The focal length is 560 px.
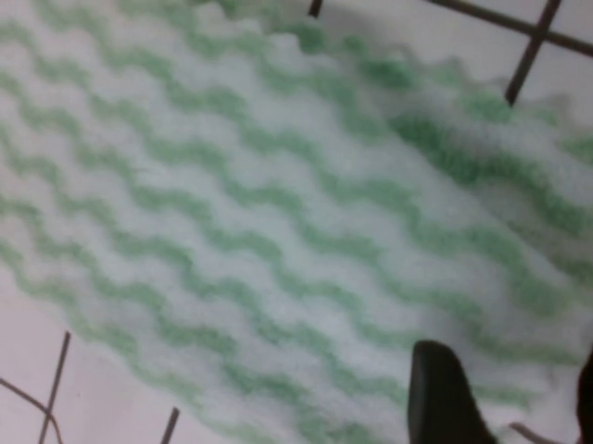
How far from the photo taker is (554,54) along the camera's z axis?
0.426ft

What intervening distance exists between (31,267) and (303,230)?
101 millimetres

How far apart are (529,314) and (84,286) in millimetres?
136

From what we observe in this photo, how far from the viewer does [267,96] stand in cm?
15.4

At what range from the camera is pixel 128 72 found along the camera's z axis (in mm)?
169

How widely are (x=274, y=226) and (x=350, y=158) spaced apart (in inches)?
1.15

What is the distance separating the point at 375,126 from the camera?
0.482 ft

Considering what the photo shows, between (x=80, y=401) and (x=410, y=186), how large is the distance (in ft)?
0.490

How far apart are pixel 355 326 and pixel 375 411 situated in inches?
0.99

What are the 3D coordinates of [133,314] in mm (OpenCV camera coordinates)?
(-52, 26, 182)

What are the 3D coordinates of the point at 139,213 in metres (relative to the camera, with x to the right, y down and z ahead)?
(-0.048, -0.006, 0.175)

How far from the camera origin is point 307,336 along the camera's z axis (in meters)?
0.163

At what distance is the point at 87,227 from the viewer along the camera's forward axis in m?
0.184

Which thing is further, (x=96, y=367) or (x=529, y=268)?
(x=96, y=367)

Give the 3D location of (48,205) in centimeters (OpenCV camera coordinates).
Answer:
(-8.2, -0.9, 18.9)

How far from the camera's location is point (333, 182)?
0.151 meters

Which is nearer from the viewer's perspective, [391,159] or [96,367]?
[391,159]

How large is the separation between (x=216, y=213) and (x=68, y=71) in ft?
0.218

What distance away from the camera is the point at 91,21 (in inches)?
6.73

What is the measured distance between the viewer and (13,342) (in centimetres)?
21.9
